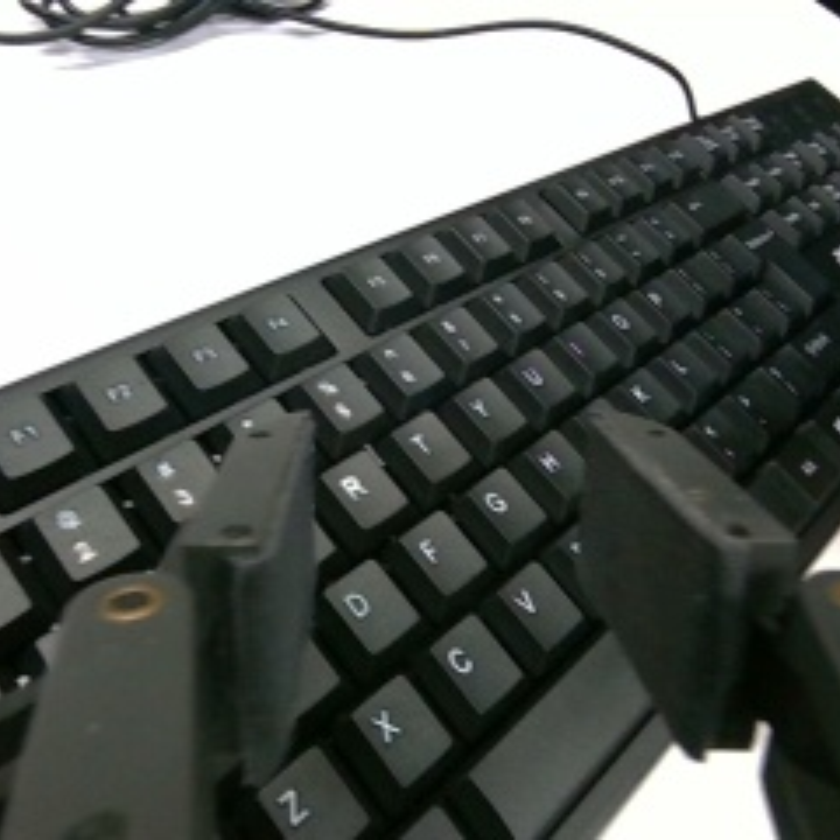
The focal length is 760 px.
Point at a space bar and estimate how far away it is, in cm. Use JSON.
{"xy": [526, 785], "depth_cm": 12.8}
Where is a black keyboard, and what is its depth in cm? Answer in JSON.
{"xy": [621, 288], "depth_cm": 21.3}
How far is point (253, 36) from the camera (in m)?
0.268
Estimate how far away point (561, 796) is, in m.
0.129
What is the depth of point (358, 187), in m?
0.237
